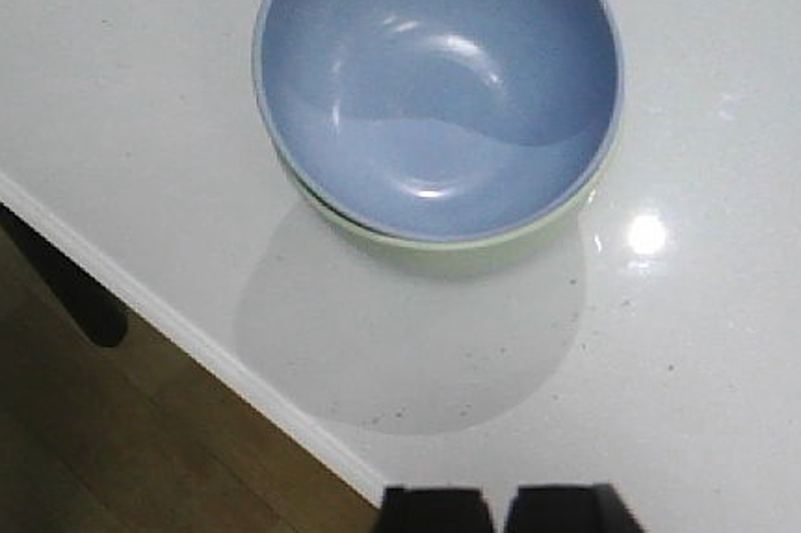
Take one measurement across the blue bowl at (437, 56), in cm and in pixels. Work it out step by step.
Real span ≈ 13.2 cm
Opposite edges: (253, 69), (619, 69)
Span in the image = 619 − 253 = 366 px
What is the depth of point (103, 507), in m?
1.170
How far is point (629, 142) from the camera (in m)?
0.407
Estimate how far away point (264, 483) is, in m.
1.180
